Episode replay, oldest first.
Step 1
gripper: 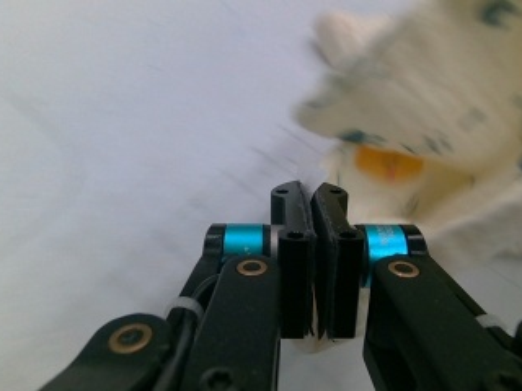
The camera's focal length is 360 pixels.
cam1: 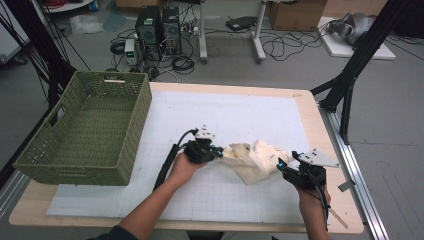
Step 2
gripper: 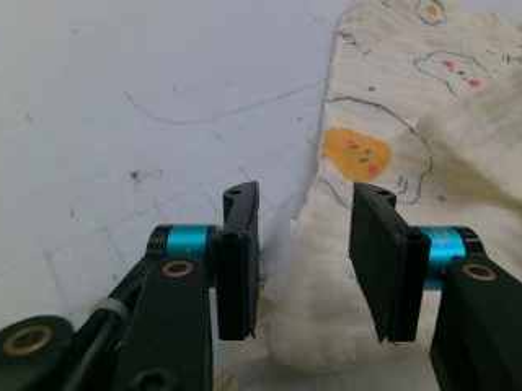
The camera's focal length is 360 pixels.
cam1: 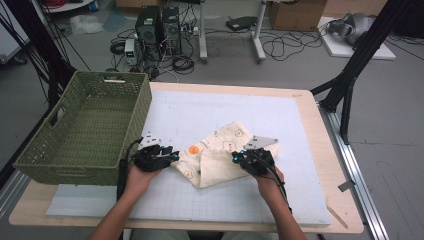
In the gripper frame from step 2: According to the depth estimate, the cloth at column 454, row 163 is 0.172 m from the camera.
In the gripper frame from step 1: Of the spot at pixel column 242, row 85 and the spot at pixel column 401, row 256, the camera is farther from the spot at pixel column 242, row 85.
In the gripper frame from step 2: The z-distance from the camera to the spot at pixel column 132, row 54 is 0.195 m.
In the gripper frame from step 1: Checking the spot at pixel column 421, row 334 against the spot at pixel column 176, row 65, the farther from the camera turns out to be the spot at pixel column 176, row 65.
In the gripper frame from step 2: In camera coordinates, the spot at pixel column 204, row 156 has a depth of 0.159 m.
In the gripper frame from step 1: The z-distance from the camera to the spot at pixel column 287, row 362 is 0.116 m.
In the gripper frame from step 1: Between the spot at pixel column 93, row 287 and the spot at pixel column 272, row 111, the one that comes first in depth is the spot at pixel column 93, row 287.
